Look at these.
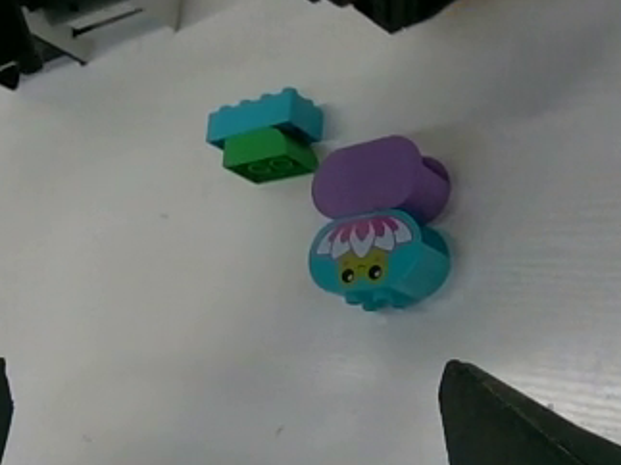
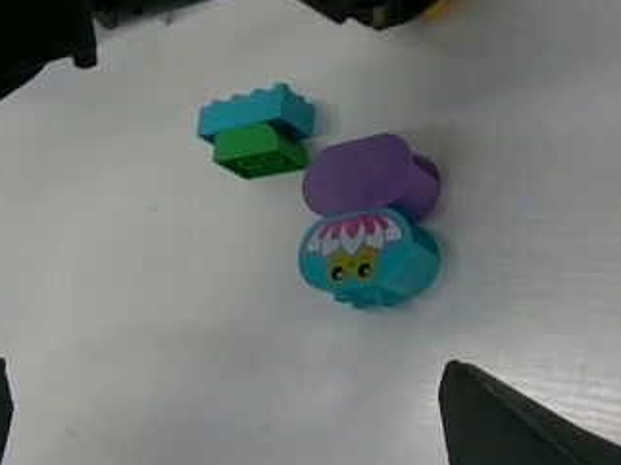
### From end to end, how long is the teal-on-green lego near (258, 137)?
about 5.2 centimeters

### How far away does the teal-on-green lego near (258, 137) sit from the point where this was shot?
about 42.0 centimeters

